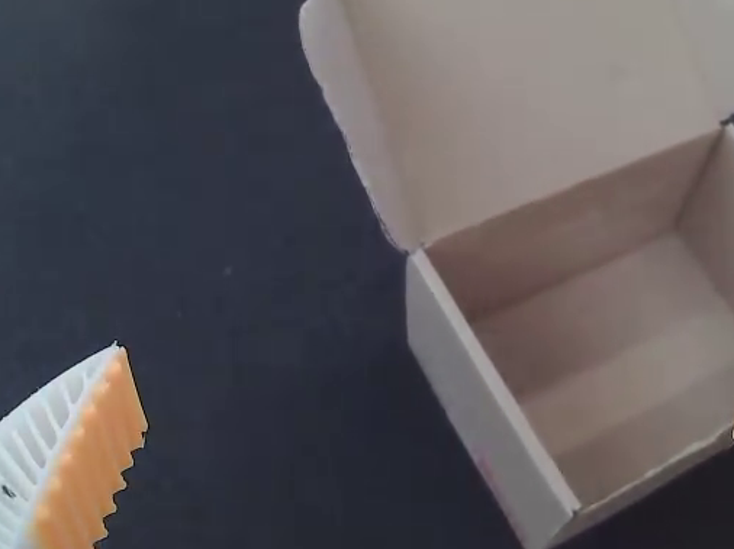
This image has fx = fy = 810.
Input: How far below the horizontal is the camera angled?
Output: 58°
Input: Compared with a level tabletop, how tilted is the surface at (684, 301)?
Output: 0°
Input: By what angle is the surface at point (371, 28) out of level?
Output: 38°
